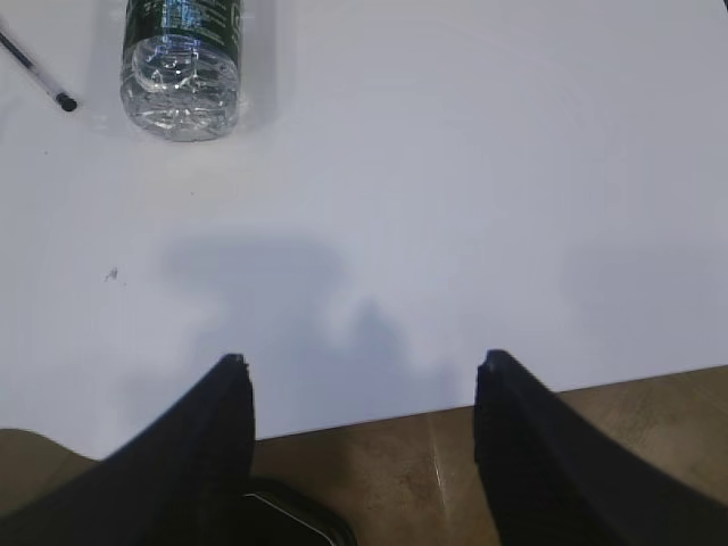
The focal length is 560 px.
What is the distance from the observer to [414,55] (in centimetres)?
34.5

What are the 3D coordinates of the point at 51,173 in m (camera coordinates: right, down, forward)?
(-0.181, -0.045, 0.325)

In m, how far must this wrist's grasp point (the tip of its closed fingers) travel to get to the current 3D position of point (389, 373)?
0.175

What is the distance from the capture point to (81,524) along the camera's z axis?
0.062 metres

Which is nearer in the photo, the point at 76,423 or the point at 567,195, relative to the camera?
the point at 76,423

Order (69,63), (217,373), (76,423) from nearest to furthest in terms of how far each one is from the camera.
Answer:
(217,373) < (76,423) < (69,63)

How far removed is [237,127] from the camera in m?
0.333

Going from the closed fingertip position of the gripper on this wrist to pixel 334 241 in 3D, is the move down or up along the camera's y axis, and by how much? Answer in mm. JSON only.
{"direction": "up", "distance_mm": 31}

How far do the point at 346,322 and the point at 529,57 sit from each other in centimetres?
19.7

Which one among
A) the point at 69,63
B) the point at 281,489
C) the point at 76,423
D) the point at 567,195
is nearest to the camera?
the point at 76,423

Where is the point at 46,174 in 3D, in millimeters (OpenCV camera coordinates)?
(-185, -44, 324)

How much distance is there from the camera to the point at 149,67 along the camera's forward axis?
0.932ft

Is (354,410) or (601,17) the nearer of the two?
(354,410)

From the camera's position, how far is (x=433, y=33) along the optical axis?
1.146 feet

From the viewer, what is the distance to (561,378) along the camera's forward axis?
11.42 inches

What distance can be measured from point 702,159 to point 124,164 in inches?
13.13

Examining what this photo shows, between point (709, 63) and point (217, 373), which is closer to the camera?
point (217, 373)

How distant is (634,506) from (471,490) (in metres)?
1.092

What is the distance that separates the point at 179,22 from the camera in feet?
0.936

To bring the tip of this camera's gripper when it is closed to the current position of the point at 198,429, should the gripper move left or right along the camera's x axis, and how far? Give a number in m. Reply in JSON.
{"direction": "left", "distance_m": 0.024}

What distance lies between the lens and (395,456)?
42.33 inches

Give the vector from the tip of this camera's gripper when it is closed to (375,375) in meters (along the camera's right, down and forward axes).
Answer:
(0.006, 0.039, 0.170)

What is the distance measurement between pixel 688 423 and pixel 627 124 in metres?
0.995

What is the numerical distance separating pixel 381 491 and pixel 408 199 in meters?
0.883

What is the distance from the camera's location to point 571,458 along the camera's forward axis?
78 mm

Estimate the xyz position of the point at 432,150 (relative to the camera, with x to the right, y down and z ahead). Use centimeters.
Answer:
(3.9, -5.9, 32.7)

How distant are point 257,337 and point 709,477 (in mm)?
1127
